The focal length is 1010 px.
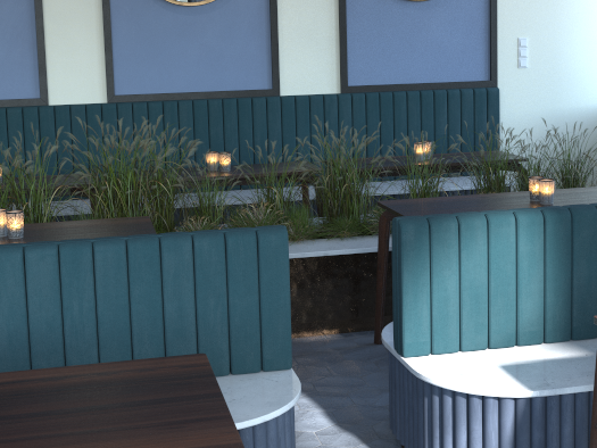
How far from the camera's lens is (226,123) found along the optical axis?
7.56 meters

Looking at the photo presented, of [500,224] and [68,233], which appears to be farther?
[68,233]

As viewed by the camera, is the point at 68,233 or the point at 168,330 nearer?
the point at 168,330

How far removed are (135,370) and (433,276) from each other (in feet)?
4.35

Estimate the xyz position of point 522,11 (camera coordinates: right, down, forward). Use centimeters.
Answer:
(180, -170, 799)

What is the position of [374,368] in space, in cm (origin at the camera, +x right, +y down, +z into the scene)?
(37, 70, 492)

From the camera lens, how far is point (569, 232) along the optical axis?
3.69 meters

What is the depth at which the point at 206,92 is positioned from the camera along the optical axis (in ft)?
24.7

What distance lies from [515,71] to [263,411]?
5.53 metres

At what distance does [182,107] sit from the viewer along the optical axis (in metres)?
7.47

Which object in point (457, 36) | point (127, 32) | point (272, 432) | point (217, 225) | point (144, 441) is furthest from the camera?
point (457, 36)

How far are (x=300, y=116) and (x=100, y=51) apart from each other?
1568 millimetres

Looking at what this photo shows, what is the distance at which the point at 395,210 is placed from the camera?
486 cm

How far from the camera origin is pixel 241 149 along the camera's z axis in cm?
762

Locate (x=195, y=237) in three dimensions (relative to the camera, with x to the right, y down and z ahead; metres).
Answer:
(-0.35, 0.04, 3.42)

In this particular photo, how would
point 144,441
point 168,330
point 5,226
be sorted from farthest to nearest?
point 5,226, point 168,330, point 144,441

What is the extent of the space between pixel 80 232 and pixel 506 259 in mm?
1956

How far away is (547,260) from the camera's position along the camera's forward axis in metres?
3.69

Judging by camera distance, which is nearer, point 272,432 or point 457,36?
point 272,432

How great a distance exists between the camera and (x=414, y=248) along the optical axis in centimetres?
357

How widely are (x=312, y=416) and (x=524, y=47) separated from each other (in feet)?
15.3

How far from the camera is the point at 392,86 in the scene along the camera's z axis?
25.7ft

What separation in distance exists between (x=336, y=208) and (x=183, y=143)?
2.09 meters
